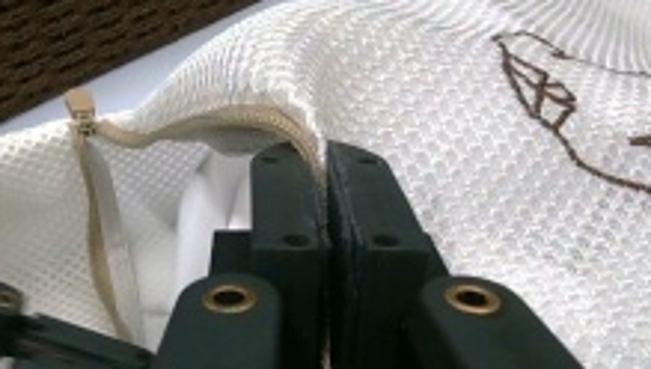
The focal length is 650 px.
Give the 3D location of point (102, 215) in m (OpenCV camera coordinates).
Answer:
(-0.082, 0.011, 0.229)

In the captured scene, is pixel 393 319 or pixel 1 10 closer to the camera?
pixel 393 319

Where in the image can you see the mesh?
[521,159]

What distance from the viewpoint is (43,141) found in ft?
0.72

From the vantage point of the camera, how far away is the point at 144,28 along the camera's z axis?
0.39 m

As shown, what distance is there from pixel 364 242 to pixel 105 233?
6.84 inches

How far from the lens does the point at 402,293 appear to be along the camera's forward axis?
79mm

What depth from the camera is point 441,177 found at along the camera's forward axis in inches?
6.90

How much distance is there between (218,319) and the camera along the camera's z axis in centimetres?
6.9

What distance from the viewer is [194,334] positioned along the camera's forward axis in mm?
66

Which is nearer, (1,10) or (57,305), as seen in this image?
(57,305)

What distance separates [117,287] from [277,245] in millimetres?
165

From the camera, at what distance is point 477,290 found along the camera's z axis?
0.07m

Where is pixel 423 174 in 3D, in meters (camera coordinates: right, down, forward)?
(0.025, -0.003, 0.174)

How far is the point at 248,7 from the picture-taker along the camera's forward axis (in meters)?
0.45

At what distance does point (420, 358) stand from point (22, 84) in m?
0.33

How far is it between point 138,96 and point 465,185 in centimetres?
24.1
